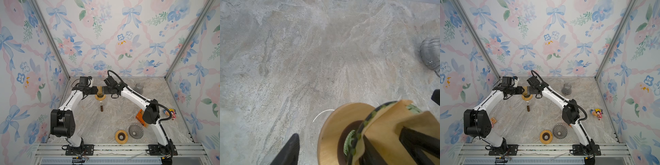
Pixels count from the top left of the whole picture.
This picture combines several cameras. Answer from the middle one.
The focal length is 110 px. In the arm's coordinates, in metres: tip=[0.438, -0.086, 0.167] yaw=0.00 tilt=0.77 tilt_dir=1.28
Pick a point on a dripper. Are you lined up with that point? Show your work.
Dripper: pixel (333, 128)
Spot straight below the gripper: (319, 130)
Offset right in the picture ≈ 0.015 m
Offset up in the picture ≈ 0.002 m
Picture right, in the arm's axes = (cos(yaw), sin(yaw)) = (cos(0.00), sin(0.00)) = (1.000, 0.000)
Picture up, in the arm's axes = (-sin(yaw), cos(yaw)) = (0.000, 1.000)
Move = offset right × picture right + offset up × picture up = 0.015 × (1.000, 0.000) + 0.002 × (0.000, 1.000) = (0.015, 0.002) m
Goal = tip + move = (0.438, -0.086) + (0.015, 0.002) = (0.453, -0.084) m
Distance to move = √(0.015² + 0.002²) = 0.015 m
Lined up (within 0.02 m)? 0.015 < 0.02, so yes
